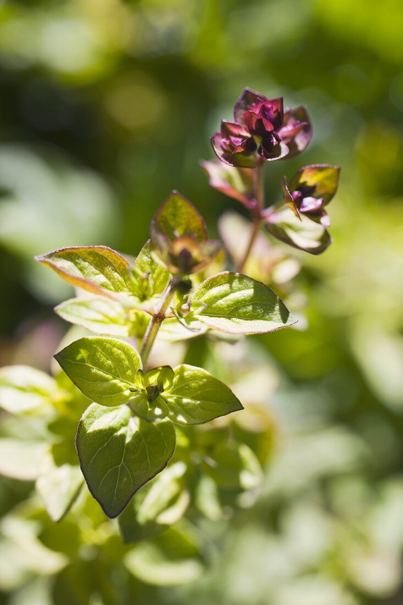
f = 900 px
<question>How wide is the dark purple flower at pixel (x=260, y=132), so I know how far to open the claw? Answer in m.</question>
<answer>I'd say 0.016 m.</answer>
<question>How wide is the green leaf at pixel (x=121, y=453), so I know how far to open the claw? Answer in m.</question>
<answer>I'd say 0.015 m.</answer>
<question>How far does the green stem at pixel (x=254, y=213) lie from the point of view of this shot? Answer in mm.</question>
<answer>Around 160 mm.</answer>
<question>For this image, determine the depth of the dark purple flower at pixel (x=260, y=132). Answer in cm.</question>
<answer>About 14.1 cm.</answer>
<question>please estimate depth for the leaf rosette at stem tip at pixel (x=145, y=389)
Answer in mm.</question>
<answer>The leaf rosette at stem tip at pixel (x=145, y=389) sits about 142 mm away.</answer>
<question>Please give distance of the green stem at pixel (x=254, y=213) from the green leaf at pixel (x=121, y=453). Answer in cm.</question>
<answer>I'd say 5.0 cm.</answer>
